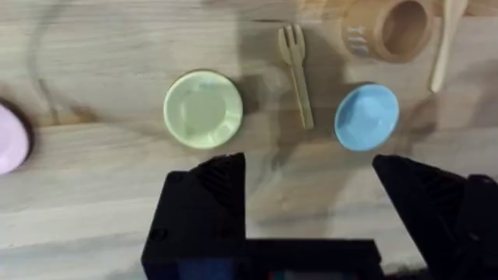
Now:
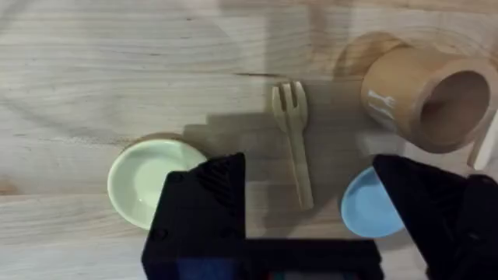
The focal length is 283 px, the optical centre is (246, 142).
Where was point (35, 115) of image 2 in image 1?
[110, 58]
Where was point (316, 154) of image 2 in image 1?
[313, 82]
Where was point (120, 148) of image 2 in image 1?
[171, 81]
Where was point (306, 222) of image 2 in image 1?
[309, 140]
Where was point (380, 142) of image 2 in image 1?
[360, 71]
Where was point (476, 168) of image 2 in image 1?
[434, 90]
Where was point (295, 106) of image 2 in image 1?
[296, 44]
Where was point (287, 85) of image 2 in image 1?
[289, 27]
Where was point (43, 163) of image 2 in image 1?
[115, 96]
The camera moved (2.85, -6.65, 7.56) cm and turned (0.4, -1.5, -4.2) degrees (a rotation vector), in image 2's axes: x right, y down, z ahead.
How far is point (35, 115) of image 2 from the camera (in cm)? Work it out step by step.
Same point in image 1: (110, 58)
Lens distortion: small
Without the rotation = (110, 58) rotated by (-0.4, 1.5, 4.2) degrees = (126, 52)
Disparity in x = 126 - 35 = 91 px
Pixels from centre = 126 - 246 = -120 px
Depth = (focal length × move right - pixels from centre × move ahead) / disparity = (283 × 2.85 - (-120) × 7.56) / 91 = (806.55 - (-907.2)) / 91 = 1713.75 / 91 = 18.8 cm
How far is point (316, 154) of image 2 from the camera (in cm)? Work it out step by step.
Same point in image 1: (313, 82)
Lens distortion: small
Without the rotation = (313, 82) rotated by (-0.4, 1.5, 4.2) degrees = (325, 89)
Disparity in y = 89 - 154 = -65 px
Pixels from centre = 89 - 142 = -53 px
Depth = (focal length × move down - pixels from centre × move ahead) / disparity = (283 × (-6.65) - (-53) × 7.56) / (-65) = (-1881.95 - (-400.68)) / (-65) = -1481.27 / (-65) = 22.8 cm
